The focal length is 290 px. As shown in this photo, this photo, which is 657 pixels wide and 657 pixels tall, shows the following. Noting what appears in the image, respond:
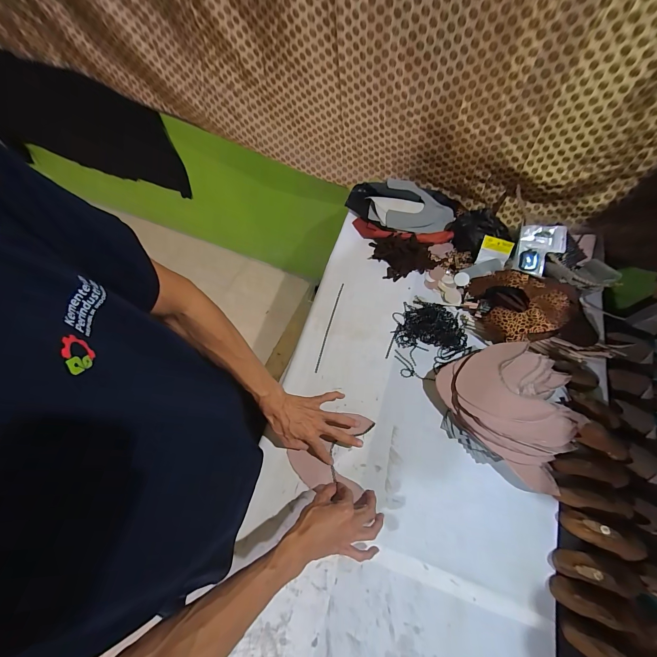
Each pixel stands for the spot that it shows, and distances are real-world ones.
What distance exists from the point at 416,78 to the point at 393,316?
534 mm

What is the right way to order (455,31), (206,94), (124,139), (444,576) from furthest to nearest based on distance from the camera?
(124,139)
(206,94)
(455,31)
(444,576)

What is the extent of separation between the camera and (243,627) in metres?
0.338

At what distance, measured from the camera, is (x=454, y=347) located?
67.5 centimetres

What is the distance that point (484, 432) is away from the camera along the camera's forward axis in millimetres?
553

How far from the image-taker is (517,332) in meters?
0.643

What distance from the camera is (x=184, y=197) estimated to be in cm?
148.0

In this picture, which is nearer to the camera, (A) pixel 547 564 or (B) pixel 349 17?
(A) pixel 547 564

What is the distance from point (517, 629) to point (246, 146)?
135.8 cm

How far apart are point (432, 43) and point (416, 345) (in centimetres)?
62.0

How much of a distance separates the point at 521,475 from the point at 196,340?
0.622m

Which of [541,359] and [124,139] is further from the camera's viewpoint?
[124,139]

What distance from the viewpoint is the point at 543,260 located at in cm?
72.9

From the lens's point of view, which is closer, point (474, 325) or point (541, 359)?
point (541, 359)

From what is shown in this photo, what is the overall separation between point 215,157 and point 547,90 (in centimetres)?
110.7

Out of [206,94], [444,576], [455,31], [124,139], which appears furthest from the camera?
[124,139]

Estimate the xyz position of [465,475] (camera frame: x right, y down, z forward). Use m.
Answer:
(0.269, 0.288, 0.574)

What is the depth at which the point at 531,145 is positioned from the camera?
0.672 metres

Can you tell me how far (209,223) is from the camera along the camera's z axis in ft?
5.407

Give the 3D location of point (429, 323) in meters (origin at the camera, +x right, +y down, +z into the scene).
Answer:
(0.233, -0.011, 0.674)

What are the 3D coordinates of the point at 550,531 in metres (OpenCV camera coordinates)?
(0.408, 0.373, 0.536)

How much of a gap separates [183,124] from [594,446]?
154.5 centimetres

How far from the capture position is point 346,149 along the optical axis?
0.887 meters
